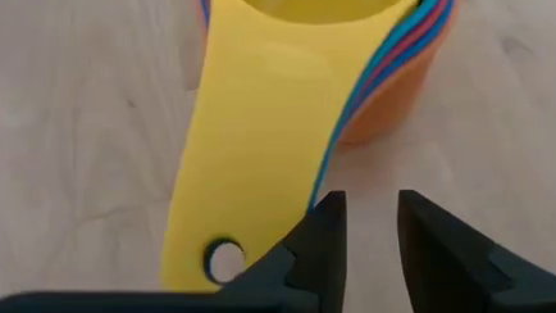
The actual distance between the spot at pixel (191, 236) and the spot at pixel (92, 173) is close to 89 mm.
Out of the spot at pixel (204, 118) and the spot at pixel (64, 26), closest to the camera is the spot at pixel (204, 118).
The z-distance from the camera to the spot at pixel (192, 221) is 98 mm.
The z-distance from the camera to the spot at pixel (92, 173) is 170 mm.
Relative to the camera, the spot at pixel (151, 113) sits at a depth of 178 mm.
